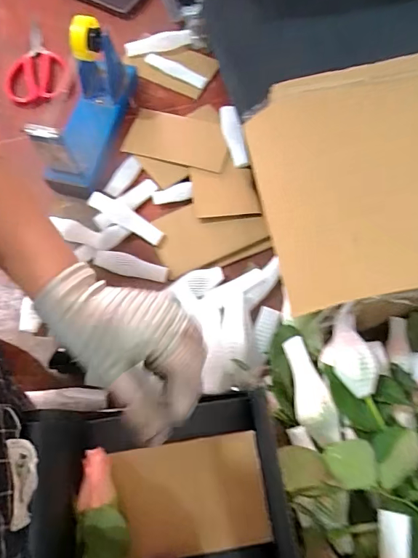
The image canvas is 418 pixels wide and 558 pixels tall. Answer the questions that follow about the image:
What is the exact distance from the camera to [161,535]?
1.089 feet

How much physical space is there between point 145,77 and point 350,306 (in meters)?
0.435

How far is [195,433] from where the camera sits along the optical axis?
36.1cm

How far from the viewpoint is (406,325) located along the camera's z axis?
455 mm

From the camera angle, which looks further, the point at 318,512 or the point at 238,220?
the point at 238,220

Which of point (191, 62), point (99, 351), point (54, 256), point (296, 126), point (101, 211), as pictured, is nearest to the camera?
point (99, 351)

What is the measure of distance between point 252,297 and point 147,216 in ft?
0.548

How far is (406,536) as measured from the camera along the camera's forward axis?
0.303 meters

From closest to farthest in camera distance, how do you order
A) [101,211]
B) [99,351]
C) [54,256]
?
[99,351] < [54,256] < [101,211]

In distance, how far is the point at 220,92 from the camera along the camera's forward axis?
573mm

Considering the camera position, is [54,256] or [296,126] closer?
[54,256]

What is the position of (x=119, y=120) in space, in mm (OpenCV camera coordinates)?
(-124, -220, 548)

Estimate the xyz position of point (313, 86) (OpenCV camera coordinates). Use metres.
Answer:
(0.105, -0.194, 0.400)

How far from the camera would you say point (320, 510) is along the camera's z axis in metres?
0.335

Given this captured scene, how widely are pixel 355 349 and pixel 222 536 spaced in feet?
0.580

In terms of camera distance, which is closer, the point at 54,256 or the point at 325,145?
the point at 54,256

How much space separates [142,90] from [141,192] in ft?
0.543

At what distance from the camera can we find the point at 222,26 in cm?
56.9

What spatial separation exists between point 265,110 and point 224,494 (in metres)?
0.349

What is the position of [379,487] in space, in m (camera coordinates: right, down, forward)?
(0.125, 0.151, 0.322)

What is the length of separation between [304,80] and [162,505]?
40.2 cm

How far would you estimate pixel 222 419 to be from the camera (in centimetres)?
36.5

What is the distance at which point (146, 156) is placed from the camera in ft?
1.746
